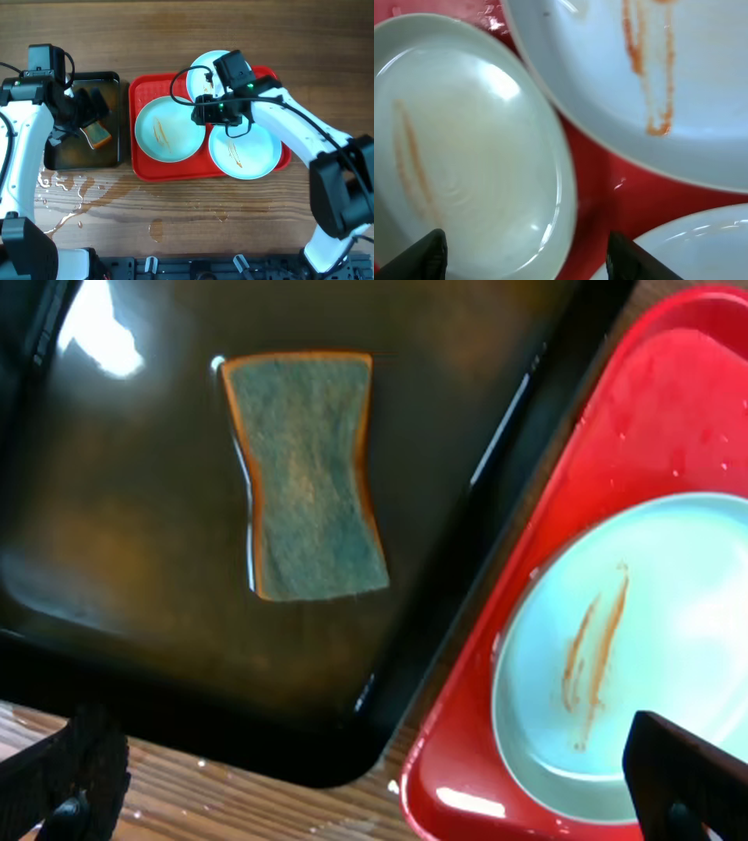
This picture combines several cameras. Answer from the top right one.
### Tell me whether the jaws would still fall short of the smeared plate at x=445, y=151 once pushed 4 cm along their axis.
Yep

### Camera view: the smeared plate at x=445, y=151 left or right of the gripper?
Left

